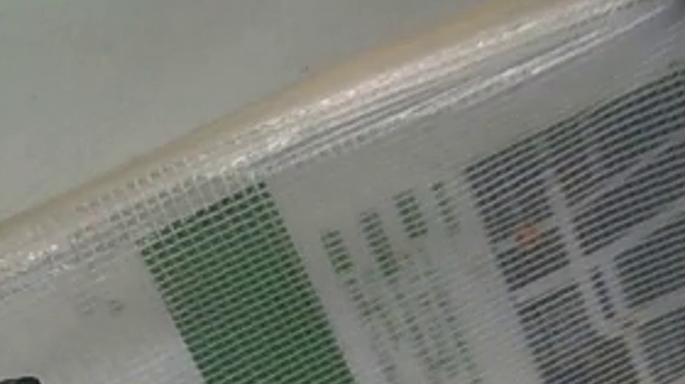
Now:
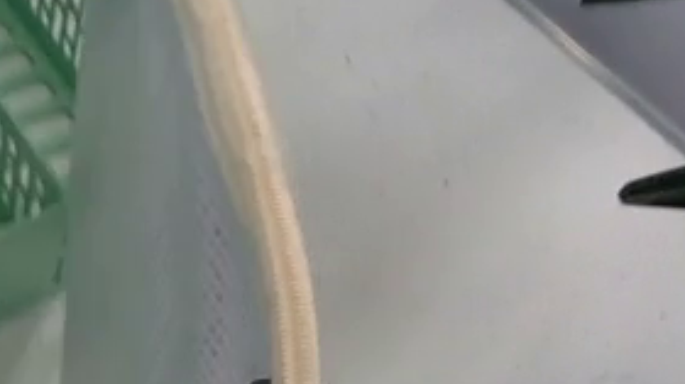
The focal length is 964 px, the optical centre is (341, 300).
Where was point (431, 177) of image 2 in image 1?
out of view
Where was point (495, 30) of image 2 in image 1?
out of view
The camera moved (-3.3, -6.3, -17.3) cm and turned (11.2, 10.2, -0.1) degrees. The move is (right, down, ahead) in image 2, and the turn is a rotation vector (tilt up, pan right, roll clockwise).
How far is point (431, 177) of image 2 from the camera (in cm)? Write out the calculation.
In image 1: out of view, so can't triangulate
Depth by eye ≈ 63.4 cm
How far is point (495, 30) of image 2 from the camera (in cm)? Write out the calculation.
In image 1: out of view, so can't triangulate
Depth by eye ≈ 73.0 cm
